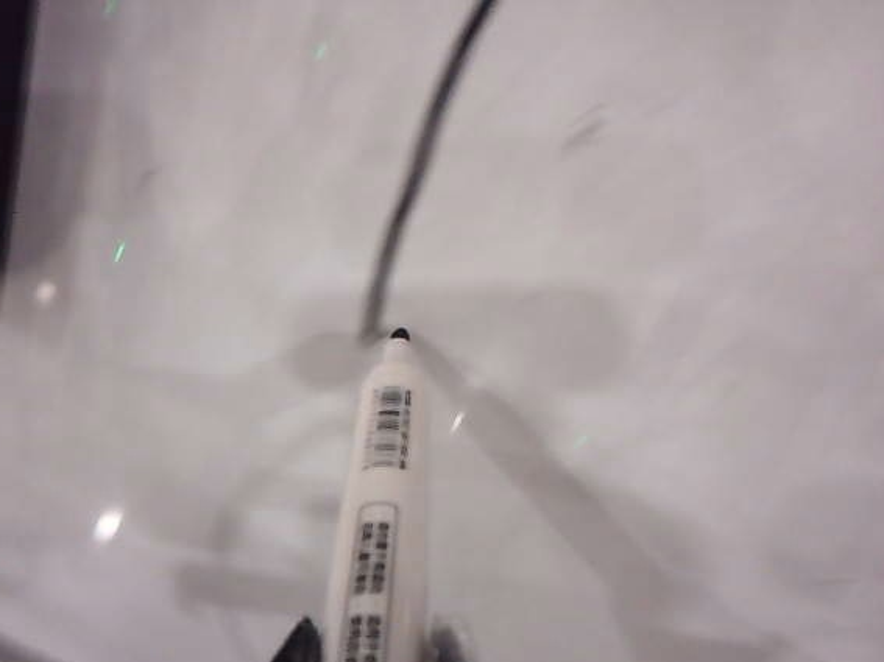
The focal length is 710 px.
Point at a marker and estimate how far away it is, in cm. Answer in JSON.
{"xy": [378, 595], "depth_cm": 10.0}
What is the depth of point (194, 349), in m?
0.192
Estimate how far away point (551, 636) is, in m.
0.214
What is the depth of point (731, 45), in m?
0.127
